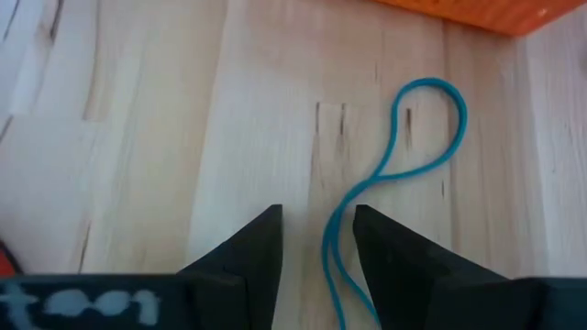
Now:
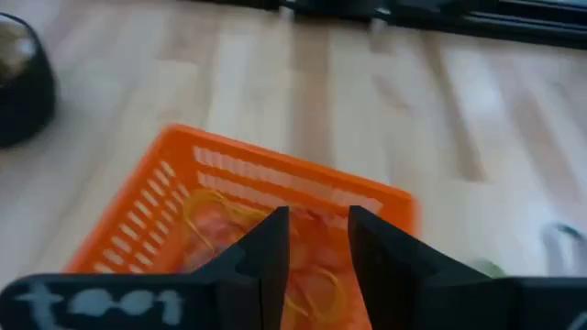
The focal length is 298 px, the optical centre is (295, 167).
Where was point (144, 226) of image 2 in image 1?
out of view
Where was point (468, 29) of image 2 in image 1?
out of view
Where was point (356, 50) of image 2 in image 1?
out of view
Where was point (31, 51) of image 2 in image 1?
out of view
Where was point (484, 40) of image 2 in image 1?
out of view
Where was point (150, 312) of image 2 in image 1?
on the gripper
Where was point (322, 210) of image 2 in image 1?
out of view
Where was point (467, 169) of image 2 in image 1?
out of view
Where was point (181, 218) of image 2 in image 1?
out of view
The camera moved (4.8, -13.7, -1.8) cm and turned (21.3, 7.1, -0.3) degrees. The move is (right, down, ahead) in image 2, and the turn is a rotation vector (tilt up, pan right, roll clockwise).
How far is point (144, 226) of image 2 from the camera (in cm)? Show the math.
Match in image 1: out of view, so can't triangulate
Depth ≈ 16.9 cm
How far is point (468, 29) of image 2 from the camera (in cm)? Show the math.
Match in image 1: out of view, so can't triangulate
Depth ≈ 36.6 cm
